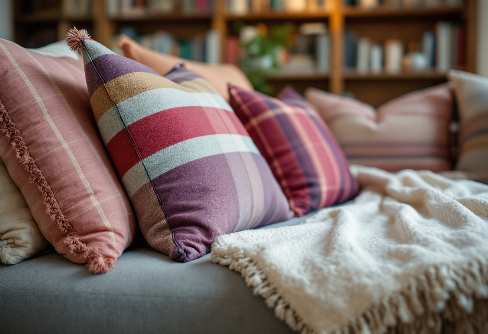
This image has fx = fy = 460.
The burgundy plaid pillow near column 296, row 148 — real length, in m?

I'd say 0.41 m.

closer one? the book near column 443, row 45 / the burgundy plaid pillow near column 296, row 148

I'd say the burgundy plaid pillow.

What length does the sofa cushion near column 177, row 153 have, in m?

0.49 m.

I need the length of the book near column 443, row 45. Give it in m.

Probably 0.24 m.

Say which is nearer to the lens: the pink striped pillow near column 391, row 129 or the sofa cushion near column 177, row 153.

The sofa cushion is closest.

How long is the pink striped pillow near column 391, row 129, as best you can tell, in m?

I make the pink striped pillow near column 391, row 129 about 0.49 m.

